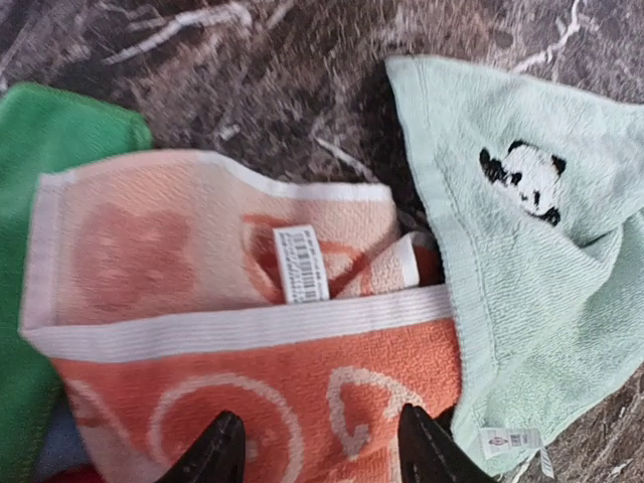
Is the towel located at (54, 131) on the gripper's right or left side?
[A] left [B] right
A
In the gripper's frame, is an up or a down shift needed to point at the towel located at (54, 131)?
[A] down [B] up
B
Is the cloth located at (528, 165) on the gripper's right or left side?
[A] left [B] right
B
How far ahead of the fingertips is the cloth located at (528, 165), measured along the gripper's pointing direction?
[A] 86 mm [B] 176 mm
A
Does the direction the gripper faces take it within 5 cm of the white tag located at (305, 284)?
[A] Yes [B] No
A
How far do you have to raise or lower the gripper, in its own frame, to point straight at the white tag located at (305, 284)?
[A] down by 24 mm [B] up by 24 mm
B
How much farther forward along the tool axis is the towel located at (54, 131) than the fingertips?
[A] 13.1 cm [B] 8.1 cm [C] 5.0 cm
B
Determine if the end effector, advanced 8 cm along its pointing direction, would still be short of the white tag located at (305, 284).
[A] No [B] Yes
A
